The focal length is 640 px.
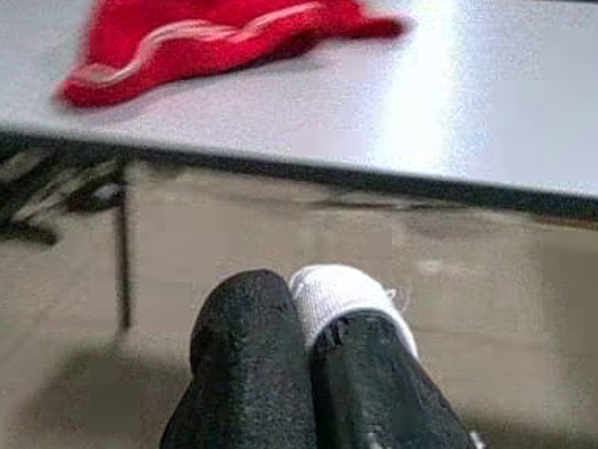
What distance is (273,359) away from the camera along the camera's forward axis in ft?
0.230

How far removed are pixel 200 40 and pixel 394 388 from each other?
1.605 ft

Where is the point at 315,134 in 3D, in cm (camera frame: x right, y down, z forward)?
(1.0, -5.6, 41.0)

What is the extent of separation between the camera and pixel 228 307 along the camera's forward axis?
0.080m

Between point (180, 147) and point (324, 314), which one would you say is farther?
point (180, 147)

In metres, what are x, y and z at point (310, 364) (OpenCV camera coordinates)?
(0.001, 0.017, 0.077)

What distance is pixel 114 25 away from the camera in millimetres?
507

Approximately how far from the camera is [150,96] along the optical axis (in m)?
0.459

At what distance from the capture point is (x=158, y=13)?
53.2cm

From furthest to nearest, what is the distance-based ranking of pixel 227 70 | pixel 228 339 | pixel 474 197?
pixel 227 70, pixel 474 197, pixel 228 339

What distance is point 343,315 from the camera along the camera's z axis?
0.263 ft

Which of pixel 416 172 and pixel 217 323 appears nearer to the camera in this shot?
pixel 217 323

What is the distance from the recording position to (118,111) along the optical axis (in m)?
0.438

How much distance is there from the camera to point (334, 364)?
73 mm

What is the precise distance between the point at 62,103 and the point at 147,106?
66mm

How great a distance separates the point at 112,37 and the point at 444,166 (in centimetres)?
28.1

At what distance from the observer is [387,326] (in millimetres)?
79

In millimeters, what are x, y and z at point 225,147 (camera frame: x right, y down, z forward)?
(-45, -47, 395)

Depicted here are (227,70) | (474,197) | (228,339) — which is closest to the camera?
(228,339)

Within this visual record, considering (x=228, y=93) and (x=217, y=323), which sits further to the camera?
(x=228, y=93)

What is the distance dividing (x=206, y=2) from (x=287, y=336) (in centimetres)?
54.3
